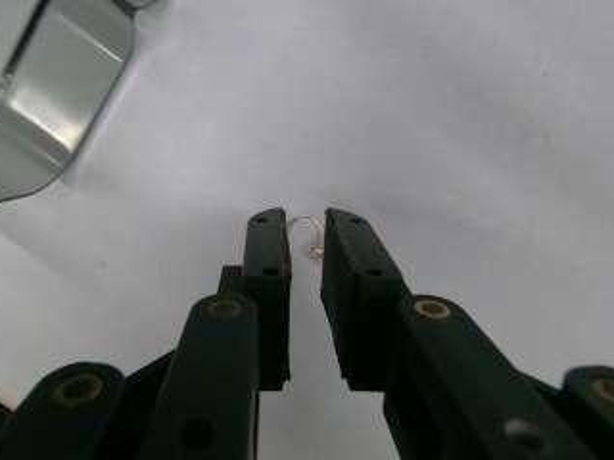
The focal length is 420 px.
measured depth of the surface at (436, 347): 63 mm
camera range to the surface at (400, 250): 132 mm
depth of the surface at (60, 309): 136 mm
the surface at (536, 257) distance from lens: 133 mm
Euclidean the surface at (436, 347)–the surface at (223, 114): 91 mm
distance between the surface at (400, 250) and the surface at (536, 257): 41 mm
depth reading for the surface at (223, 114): 123 mm
